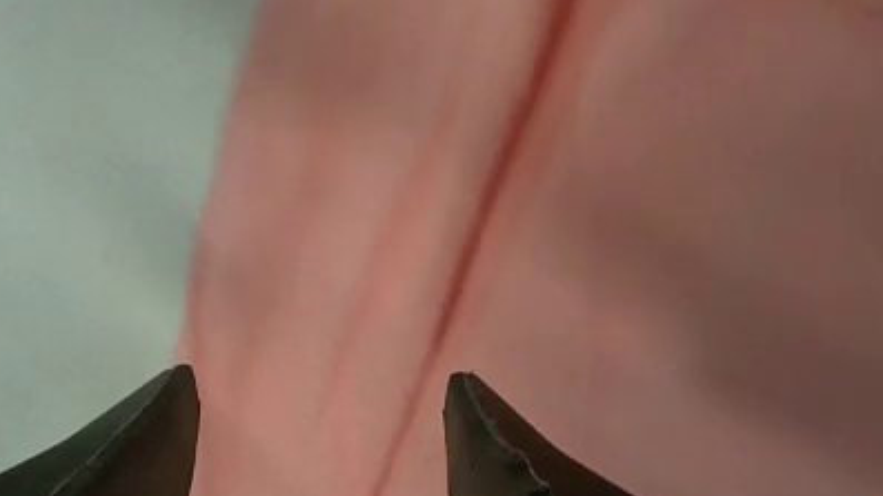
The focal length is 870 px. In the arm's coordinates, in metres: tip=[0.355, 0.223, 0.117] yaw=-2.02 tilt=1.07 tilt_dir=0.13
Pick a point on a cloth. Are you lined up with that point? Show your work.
Cloth: pixel (650, 112)
Spot straight below the gripper: (608, 343)
Error right in the picture: about 0.012 m
Error up in the picture: about 0.056 m
Picture right, in the arm's axes = (cos(yaw), sin(yaw)) = (cos(-2.02), sin(-2.02)) = (-0.434, -0.901)
Picture up, in the arm's axes = (-sin(yaw), cos(yaw)) = (0.901, -0.434)
Move = error right * picture right + error up * picture up = 0.012 * (-0.434, -0.901) + 0.056 * (0.901, -0.434) = (0.045, -0.035) m
Goal = tip + move = (0.355, 0.223) + (0.045, -0.035) = (0.400, 0.188) m
Length of the move = sqrt(0.045^2 + (-0.035)^2) = 0.057 m
Lined up (within 0.02 m)? 0.057 >= 0.02, so no
